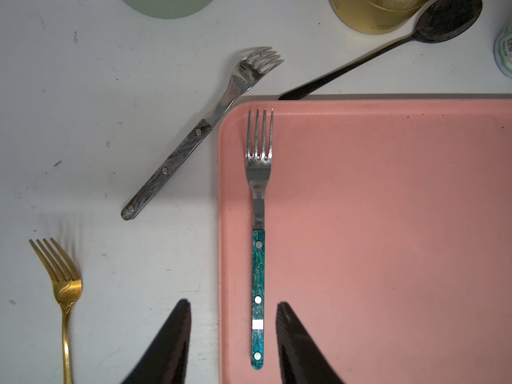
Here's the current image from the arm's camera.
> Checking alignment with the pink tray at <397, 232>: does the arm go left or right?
right
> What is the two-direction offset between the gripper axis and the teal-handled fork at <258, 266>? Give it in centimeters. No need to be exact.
right by 2 cm / down by 6 cm
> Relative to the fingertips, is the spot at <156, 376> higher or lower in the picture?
lower
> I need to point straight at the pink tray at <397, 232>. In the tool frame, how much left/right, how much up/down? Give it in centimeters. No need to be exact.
right by 16 cm / down by 4 cm
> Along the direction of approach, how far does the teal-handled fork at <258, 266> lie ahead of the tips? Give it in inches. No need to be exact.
3 in
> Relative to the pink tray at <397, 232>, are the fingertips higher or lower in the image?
lower
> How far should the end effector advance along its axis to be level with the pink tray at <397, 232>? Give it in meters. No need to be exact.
0.10 m
